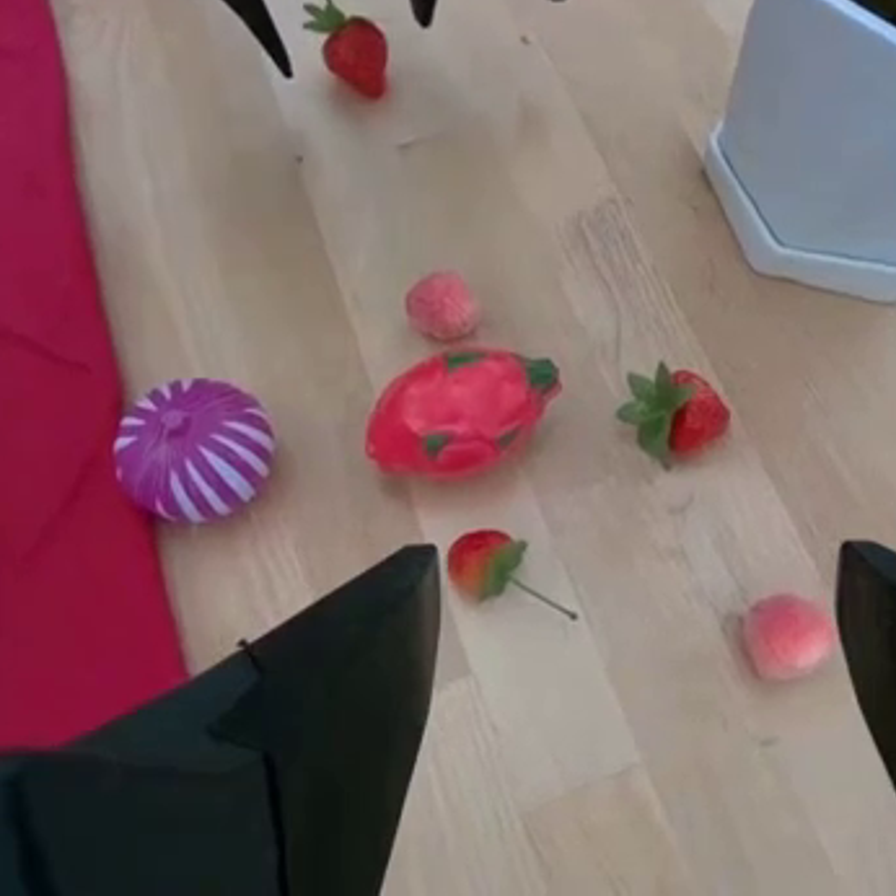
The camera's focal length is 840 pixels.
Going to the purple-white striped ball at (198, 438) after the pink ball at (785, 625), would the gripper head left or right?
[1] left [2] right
[1] left
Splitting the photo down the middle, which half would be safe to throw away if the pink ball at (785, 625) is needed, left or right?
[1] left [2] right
[1] left
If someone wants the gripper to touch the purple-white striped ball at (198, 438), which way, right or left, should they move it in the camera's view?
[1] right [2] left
[2] left
